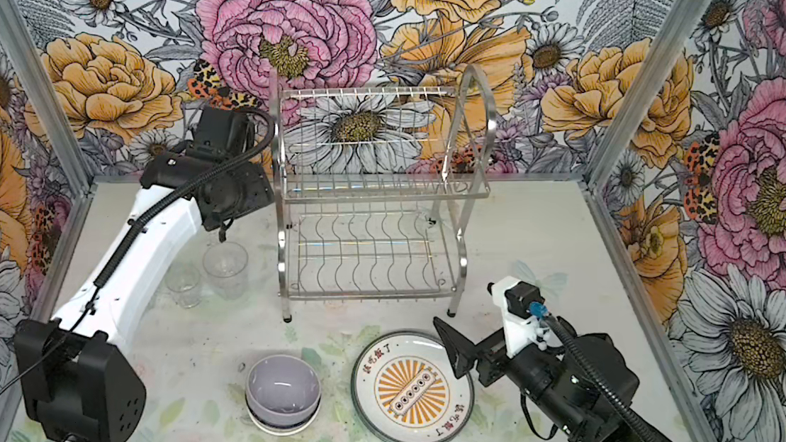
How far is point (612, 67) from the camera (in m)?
1.082
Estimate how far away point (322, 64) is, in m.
1.065
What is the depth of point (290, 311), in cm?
100.3
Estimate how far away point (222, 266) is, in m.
1.053
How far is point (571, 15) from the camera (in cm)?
99.4
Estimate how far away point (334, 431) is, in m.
0.878
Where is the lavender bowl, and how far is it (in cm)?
(283, 390), 86.6 cm
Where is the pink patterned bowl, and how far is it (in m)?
(293, 430), 0.812 m
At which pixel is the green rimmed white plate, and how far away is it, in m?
(448, 437), 0.837 m
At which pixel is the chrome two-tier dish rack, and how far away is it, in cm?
(384, 180), 129.7 cm
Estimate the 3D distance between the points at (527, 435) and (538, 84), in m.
0.684
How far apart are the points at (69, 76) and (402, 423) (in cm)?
91.9
